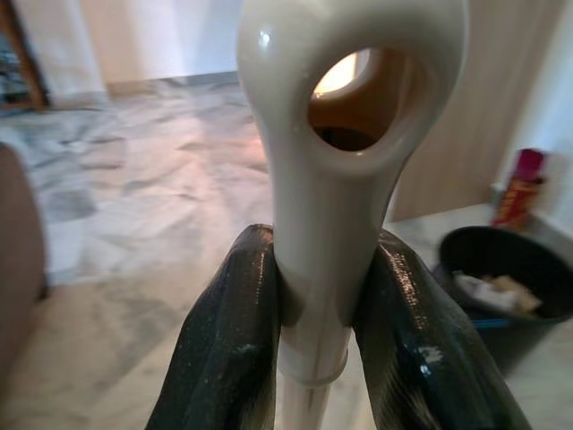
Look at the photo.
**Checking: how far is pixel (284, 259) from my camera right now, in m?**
0.073 m.

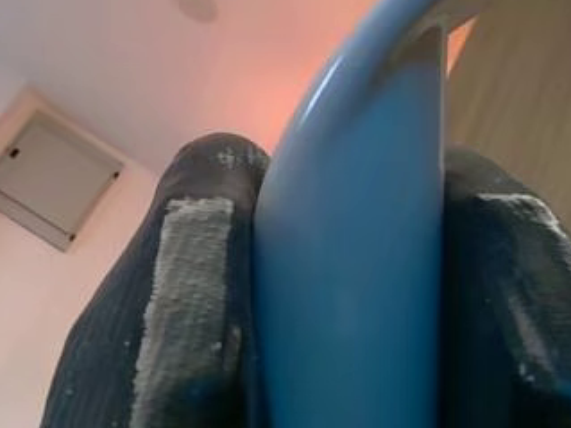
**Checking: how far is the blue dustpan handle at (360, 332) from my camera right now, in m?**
0.074 m.

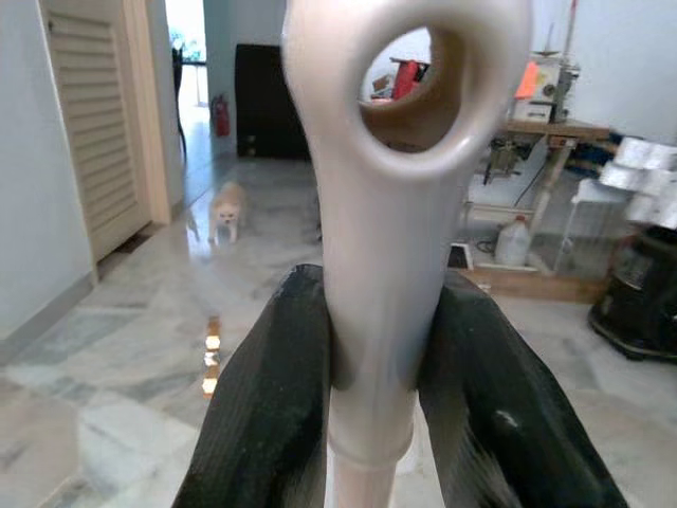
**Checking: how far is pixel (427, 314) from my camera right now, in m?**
0.075 m.

